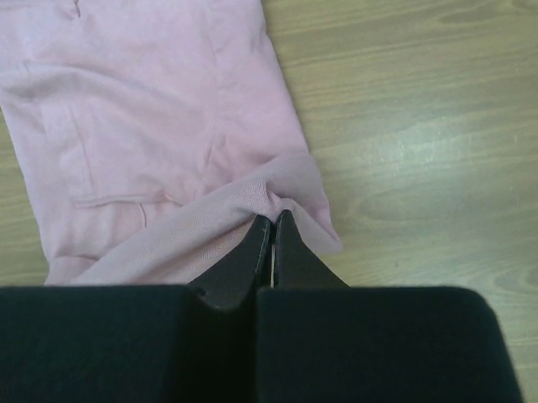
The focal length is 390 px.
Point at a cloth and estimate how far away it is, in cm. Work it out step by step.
Pixel: (156, 131)
Endpoints: (14, 150), (281, 77)
Span in pixels = √((281 − 14)² + (150 − 77)²) = 277 px
Physical span ≈ 24.5 cm
Depth = focal length × physical span ÷ span in pixels = 390 × 24.5 ÷ 277 = 34.5 cm
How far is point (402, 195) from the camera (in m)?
0.303
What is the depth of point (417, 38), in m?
0.310
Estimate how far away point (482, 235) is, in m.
0.295
